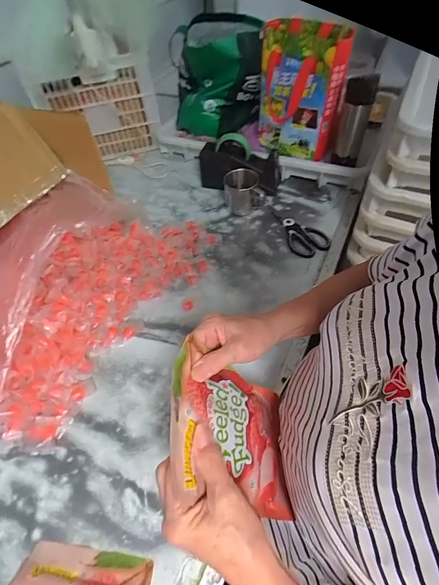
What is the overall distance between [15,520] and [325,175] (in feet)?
2.94

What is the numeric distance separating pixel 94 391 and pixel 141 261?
0.28m

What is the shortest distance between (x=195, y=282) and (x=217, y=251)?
104 millimetres

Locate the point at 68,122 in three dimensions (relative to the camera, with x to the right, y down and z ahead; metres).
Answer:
(-0.305, -0.344, 0.667)

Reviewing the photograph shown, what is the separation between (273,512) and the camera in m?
0.36

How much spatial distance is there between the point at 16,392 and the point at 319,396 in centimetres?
46.5

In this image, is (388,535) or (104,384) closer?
(388,535)

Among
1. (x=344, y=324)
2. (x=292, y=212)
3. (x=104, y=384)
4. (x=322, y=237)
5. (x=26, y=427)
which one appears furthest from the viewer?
(x=292, y=212)

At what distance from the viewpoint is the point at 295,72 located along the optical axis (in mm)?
709

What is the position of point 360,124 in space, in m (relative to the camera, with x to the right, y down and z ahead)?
(0.312, -0.372, 0.728)

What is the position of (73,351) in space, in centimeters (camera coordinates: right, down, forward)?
(-24.5, 9.9, 55.5)

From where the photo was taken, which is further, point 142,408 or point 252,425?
point 142,408

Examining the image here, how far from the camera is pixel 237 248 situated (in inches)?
29.34

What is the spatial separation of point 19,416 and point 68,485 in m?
0.12

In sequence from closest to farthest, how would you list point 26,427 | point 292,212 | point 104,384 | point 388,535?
point 388,535
point 26,427
point 104,384
point 292,212

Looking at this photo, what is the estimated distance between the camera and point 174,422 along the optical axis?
303 millimetres

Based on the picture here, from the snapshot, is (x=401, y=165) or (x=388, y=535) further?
(x=401, y=165)

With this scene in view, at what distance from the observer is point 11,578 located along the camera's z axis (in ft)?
1.32

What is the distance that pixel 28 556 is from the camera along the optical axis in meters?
0.41

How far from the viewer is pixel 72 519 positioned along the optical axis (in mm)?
436

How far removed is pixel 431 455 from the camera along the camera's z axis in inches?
7.99

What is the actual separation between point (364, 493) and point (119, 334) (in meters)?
0.48

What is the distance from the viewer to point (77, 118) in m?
0.67
